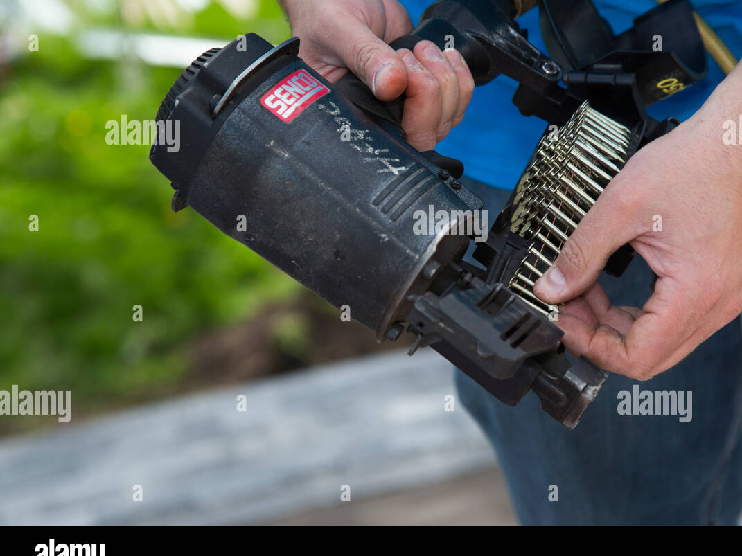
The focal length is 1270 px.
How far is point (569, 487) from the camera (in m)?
0.982
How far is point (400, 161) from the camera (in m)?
0.729
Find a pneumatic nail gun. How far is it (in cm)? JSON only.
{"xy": [384, 185], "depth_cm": 71.5}
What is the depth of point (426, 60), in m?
0.776
